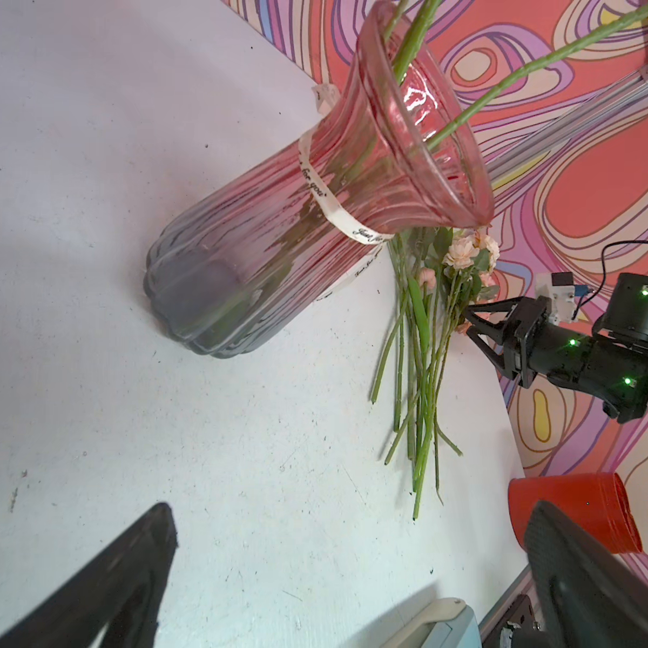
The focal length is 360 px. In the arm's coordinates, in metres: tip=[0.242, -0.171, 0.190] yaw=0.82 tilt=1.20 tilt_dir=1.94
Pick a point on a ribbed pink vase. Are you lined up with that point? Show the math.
Ribbed pink vase: at (241, 262)
Where the gripper would land if lowered straight down: (98, 540)
Offset right in the picture ≈ 0.000 m
Offset up in the picture ≈ 0.126 m
Picture right, in the arm's axes = (cos(yaw), sin(yaw)) = (cos(0.82), sin(0.82)) = (0.682, 0.731)
Picture up, in the arm's axes = (-sin(yaw), cos(yaw)) = (-0.731, 0.682)
Move = offset right × picture right + offset up × picture up = 0.000 × (0.682, 0.731) + 0.126 × (-0.731, 0.682) = (-0.092, 0.086) m
Target = tip + move = (0.242, -0.171) + (-0.092, 0.086) = (0.150, -0.085) m
Length of the move = √((-0.092)² + 0.086²) = 0.126 m
Lined up (within 0.02 m)? 0.126 ≥ 0.02, so no
